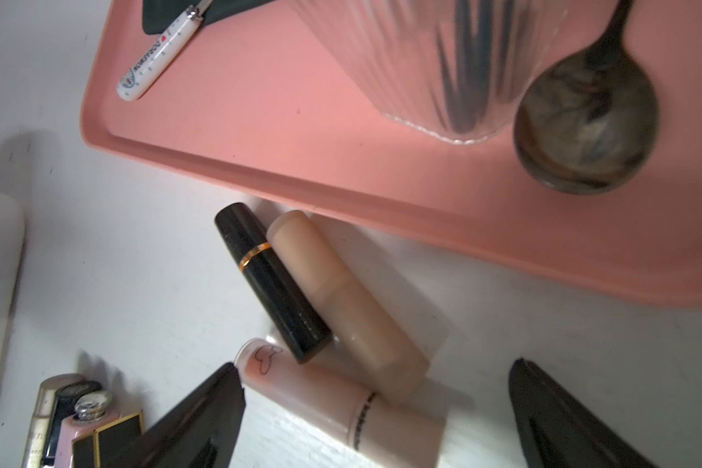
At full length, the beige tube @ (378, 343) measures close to 8.3 cm.
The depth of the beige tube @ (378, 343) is 10.1 cm.
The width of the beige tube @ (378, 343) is 2.0 cm.
